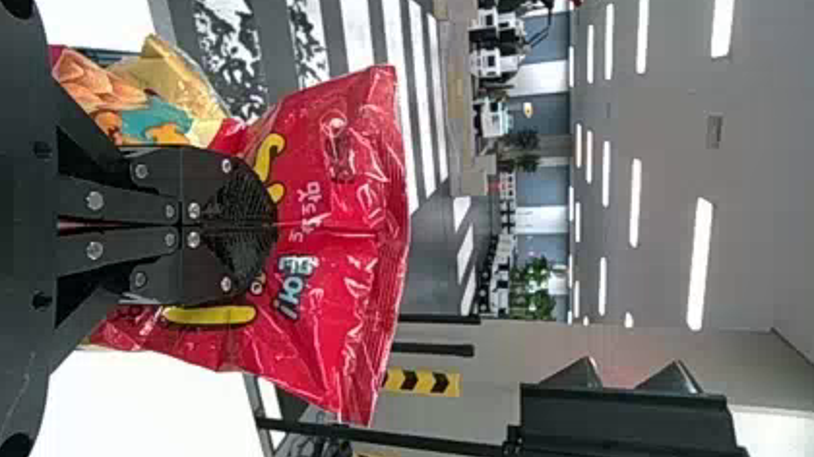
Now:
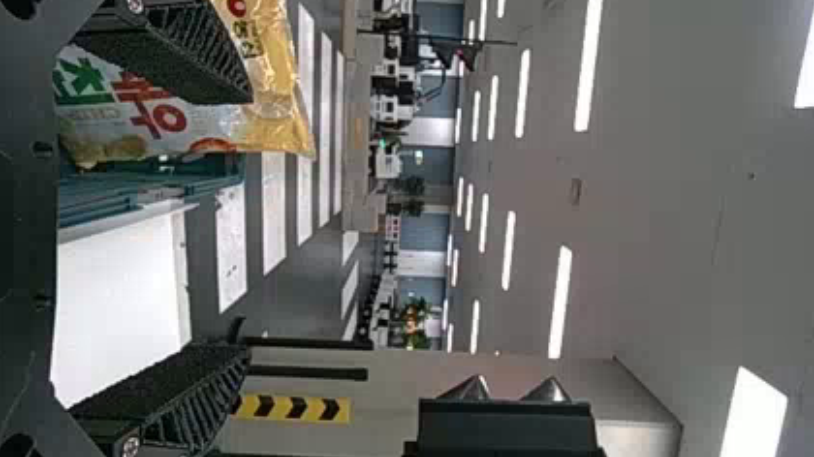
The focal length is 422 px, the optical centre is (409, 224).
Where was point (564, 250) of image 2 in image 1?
[702, 202]
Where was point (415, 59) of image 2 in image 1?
[516, 2]
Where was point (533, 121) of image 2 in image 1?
[658, 52]
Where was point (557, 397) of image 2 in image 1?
[684, 386]
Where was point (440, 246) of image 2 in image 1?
[561, 200]
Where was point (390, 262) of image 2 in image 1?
[507, 221]
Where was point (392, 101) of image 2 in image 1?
[493, 54]
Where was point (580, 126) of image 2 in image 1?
[718, 52]
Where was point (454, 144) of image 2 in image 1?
[568, 88]
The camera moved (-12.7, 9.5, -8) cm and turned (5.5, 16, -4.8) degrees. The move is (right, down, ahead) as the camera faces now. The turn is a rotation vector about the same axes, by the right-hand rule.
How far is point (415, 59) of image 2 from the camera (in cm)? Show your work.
Match in image 1: (516, 2)
Lens distortion: small
Corrected for the turn = (516, 2) rotated by (-5.5, -16, 4.8) degrees = (409, 62)
Shift in x = 409 - 415 = -6 px, too small to triangulate
Estimated depth ~ 962.6 cm
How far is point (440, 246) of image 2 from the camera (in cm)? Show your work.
Match in image 1: (561, 200)
Lens distortion: small
Corrected for the turn = (561, 200) rotated by (-5.5, -16, 4.8) degrees = (437, 248)
Shift in x = 437 - 440 = -3 px, too small to triangulate
Estimated depth ~ 1289.3 cm
